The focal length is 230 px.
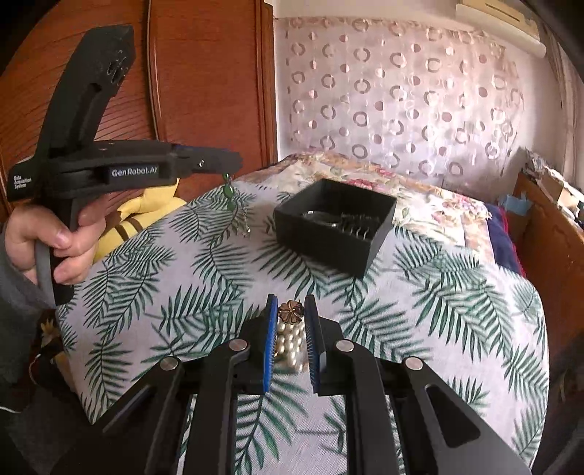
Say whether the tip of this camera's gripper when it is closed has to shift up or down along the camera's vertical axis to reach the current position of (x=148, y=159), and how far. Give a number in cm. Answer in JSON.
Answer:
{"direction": "up", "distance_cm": 8.1}

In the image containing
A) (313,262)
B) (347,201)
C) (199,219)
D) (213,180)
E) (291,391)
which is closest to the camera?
(291,391)

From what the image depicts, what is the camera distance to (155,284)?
25.6 cm

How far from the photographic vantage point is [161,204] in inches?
24.18

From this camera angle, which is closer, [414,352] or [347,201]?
[414,352]

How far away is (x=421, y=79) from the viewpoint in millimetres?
1248

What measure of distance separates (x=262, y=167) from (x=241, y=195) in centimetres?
103.6

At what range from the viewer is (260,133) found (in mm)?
1288

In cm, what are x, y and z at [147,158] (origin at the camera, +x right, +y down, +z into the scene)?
(-7.3, -4.5, 9.1)

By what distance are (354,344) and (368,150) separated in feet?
7.115

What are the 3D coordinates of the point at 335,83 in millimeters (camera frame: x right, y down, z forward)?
(415, -1507, 1647)

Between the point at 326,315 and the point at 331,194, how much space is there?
0.202 m

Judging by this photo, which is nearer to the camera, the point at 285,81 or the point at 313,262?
the point at 313,262

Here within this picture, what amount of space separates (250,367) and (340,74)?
2.253 meters

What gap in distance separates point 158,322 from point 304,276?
0.591ft

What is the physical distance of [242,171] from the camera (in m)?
1.273

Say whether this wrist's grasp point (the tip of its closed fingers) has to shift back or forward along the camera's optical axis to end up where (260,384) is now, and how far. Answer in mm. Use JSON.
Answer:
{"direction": "back", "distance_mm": 63}

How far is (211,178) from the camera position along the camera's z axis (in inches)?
42.31

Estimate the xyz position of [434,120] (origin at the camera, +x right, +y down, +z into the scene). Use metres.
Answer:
(1.225, -1.077, 1.398)

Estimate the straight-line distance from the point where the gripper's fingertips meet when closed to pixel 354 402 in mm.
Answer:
79

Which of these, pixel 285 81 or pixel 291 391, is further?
pixel 285 81

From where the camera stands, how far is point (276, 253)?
0.976 ft

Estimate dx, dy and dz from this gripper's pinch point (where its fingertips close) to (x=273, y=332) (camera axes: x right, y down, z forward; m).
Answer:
(-0.009, 0.000, -0.038)

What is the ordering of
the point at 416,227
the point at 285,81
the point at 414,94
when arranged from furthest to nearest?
1. the point at 285,81
2. the point at 414,94
3. the point at 416,227

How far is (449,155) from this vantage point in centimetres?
149.3

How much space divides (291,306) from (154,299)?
8.15 inches

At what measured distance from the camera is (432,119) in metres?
1.406
